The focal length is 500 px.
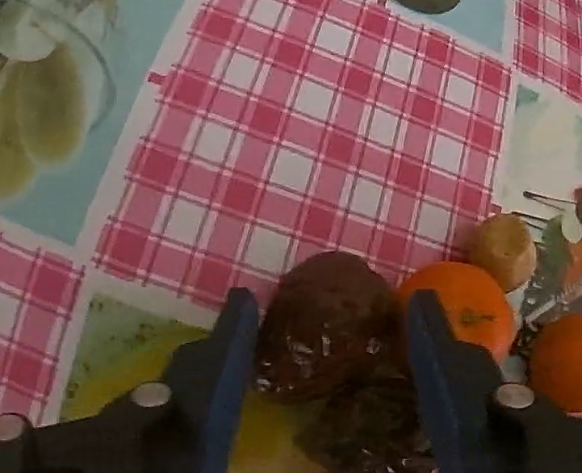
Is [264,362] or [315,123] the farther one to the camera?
[315,123]

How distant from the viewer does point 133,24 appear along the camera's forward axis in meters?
0.150

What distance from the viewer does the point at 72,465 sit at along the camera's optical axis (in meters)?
0.070

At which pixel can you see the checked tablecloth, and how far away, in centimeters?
[303, 87], 16.1 centimeters

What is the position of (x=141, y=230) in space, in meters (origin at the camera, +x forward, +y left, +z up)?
(0.141, 0.044, 0.001)

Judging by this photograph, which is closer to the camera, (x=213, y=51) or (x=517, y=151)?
(x=213, y=51)

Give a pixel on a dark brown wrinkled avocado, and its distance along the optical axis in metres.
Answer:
(324, 329), 0.121 metres

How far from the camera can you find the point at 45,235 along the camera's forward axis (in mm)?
133

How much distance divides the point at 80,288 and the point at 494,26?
190 millimetres

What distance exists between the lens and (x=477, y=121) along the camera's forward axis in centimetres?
17.7

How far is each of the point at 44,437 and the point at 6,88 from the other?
112mm

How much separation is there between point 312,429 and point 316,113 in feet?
0.333

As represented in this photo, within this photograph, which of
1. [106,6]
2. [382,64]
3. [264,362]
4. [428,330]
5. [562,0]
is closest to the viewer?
[428,330]

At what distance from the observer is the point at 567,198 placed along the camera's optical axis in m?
0.183

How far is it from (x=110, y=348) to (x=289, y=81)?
102 mm

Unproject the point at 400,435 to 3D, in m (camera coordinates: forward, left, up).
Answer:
(0.116, -0.027, -0.051)

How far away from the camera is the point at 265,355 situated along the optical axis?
12.6 centimetres

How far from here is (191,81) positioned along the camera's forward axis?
152 mm

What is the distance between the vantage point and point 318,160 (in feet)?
0.521
